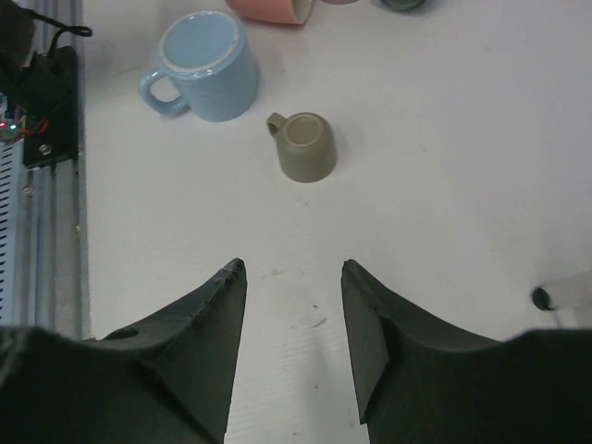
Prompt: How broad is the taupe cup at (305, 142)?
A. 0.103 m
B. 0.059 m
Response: B

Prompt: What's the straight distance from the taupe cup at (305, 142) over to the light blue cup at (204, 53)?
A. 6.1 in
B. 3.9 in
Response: A

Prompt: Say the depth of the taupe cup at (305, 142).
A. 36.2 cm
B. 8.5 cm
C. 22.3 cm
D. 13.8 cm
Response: A

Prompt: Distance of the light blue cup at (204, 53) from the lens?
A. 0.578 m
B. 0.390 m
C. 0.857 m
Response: B

